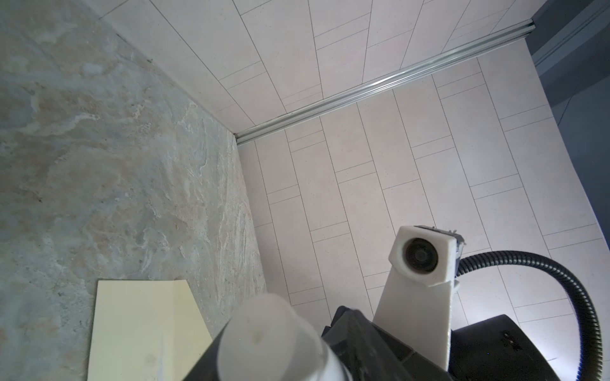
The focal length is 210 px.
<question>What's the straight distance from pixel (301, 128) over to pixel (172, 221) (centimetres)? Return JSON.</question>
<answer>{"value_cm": 54.4}</answer>
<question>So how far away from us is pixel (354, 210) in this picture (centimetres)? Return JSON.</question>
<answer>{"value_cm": 71.1}</answer>
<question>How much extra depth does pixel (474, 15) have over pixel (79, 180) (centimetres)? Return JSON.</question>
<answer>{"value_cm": 29.7}</answer>
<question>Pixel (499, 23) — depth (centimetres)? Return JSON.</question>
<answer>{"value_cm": 59.4}</answer>
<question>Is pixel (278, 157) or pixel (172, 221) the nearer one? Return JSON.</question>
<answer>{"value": "pixel (172, 221)"}</answer>
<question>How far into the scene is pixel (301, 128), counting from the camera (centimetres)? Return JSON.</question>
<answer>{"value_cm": 77.2}</answer>
